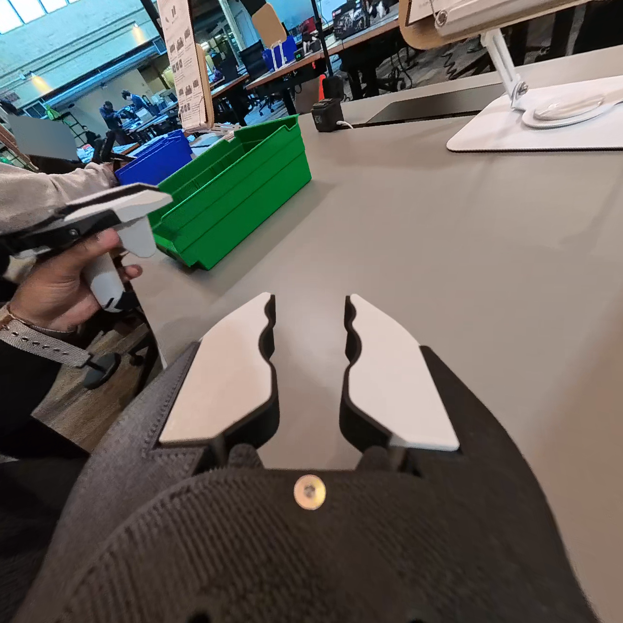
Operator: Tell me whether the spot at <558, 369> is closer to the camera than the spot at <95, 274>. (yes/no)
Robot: Yes
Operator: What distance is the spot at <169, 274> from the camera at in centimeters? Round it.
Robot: About 47 cm.
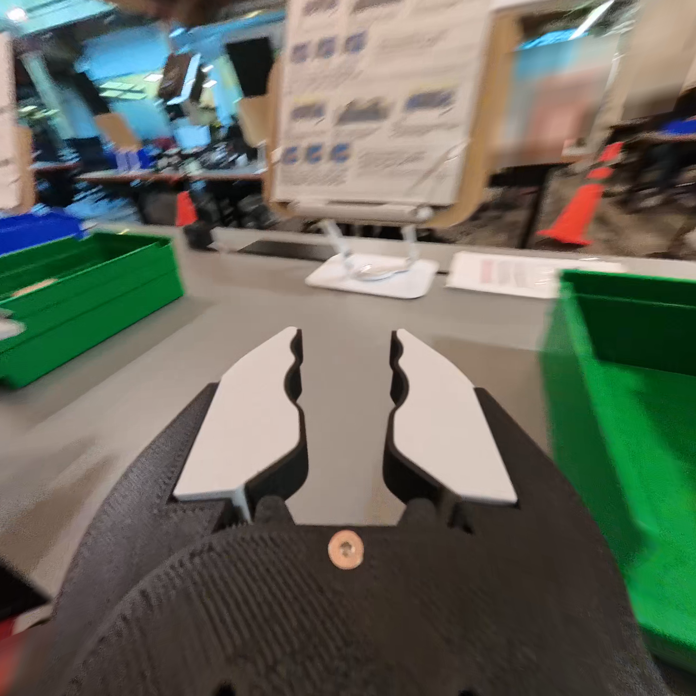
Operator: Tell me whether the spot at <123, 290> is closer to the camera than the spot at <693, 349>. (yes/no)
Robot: No
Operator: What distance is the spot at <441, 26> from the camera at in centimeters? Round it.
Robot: About 35 cm.
